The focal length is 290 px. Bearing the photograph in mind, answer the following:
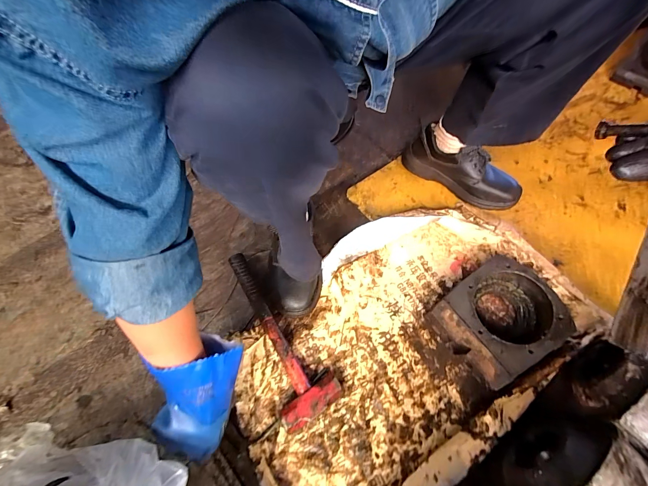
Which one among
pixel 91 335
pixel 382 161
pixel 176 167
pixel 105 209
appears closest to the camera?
pixel 105 209

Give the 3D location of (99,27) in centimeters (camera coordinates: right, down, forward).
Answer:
(-10.7, -10.3, 14.0)

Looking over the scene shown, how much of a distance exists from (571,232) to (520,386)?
15.23 inches

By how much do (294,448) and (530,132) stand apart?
692 millimetres

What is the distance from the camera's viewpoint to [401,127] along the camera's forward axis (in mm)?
791

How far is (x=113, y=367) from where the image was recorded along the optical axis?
1.782ft

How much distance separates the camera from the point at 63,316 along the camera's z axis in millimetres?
592

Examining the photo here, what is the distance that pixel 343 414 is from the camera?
0.49 metres

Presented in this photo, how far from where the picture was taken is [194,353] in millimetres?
365

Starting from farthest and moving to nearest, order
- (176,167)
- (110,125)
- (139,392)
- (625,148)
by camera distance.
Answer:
1. (139,392)
2. (625,148)
3. (176,167)
4. (110,125)

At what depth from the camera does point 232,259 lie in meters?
0.59

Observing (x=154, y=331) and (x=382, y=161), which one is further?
(x=382, y=161)

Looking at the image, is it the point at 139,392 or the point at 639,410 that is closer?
the point at 639,410

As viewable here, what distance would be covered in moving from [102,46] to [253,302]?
45.7 cm

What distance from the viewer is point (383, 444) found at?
46.5cm

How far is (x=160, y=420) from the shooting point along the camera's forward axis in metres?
0.42

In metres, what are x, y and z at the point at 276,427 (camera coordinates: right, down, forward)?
(-0.079, 0.307, 0.487)

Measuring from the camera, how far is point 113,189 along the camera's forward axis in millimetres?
222

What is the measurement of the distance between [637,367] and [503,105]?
1.303 ft

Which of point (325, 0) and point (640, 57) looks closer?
point (325, 0)

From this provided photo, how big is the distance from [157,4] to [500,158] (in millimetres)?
808

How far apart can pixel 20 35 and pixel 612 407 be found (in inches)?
24.57

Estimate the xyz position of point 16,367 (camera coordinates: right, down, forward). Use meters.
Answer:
(-0.577, 0.235, 0.550)
